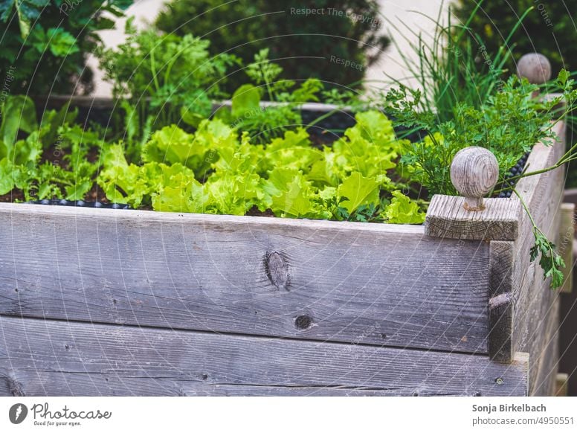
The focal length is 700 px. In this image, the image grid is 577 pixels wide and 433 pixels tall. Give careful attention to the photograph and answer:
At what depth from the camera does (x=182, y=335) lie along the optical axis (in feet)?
5.08

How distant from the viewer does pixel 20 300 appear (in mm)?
1629

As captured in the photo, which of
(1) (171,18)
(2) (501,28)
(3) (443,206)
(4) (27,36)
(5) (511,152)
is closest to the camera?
(3) (443,206)

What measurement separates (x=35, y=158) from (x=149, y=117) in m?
0.40

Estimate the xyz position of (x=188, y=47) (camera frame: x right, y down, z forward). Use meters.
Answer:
(-0.37, -0.63, 2.58)

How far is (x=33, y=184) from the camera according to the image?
2.11m

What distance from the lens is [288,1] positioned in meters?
3.60

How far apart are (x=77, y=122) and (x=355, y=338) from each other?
1.69 m

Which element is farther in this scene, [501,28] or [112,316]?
[501,28]

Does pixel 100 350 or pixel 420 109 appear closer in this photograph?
pixel 100 350

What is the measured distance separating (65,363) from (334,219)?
722 millimetres

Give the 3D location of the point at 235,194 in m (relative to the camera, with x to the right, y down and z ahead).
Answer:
(-0.13, -0.05, 1.70)

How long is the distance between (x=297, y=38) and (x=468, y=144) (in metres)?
2.16

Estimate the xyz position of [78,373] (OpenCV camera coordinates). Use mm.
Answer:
(-495, 369, 1641)

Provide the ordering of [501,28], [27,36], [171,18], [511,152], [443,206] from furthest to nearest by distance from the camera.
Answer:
[171,18] → [501,28] → [27,36] → [511,152] → [443,206]

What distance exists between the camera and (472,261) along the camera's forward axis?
1.35 m

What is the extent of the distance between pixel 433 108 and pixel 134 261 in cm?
129

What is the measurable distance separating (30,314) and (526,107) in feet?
4.26

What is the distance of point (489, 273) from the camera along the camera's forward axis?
4.39 ft

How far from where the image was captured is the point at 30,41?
2453 millimetres

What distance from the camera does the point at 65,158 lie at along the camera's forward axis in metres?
2.32

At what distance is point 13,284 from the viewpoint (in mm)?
1620

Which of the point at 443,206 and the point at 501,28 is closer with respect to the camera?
the point at 443,206
